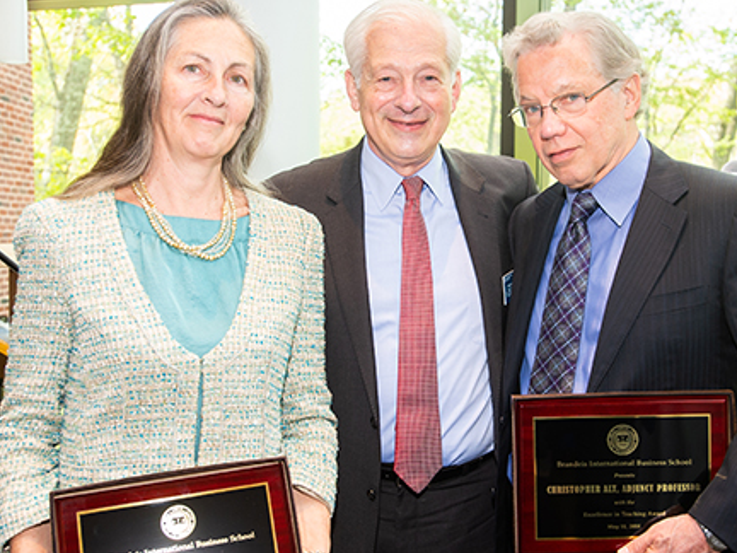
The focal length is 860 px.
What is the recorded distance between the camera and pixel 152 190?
1.62 meters

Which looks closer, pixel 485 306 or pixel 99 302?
pixel 99 302

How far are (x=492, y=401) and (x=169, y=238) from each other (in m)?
0.86

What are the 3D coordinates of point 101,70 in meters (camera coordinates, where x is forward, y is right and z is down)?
(5.64, -1.70, -1.31)

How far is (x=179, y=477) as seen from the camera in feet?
4.40

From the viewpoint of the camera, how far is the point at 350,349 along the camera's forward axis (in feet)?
6.38

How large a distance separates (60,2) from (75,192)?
4251 millimetres

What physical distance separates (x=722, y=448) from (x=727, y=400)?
0.29 ft

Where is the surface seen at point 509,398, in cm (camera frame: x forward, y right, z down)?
(185, 31, 27)

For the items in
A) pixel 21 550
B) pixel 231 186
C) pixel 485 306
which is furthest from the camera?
pixel 485 306

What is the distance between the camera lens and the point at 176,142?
159 centimetres

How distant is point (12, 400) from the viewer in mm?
1460

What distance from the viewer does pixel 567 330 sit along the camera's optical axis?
171cm

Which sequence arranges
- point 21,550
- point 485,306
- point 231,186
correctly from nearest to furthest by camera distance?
1. point 21,550
2. point 231,186
3. point 485,306

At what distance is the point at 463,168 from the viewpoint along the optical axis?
2255 millimetres

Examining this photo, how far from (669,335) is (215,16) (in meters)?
1.04

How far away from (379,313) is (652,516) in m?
0.77

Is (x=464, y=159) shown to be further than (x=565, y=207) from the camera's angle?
Yes

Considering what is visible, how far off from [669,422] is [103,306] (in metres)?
1.00

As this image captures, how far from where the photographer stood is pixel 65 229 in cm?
149

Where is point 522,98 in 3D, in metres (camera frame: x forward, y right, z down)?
(1.83, 0.33, -0.38)

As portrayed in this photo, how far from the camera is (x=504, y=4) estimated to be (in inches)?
156

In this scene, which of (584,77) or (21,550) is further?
(584,77)
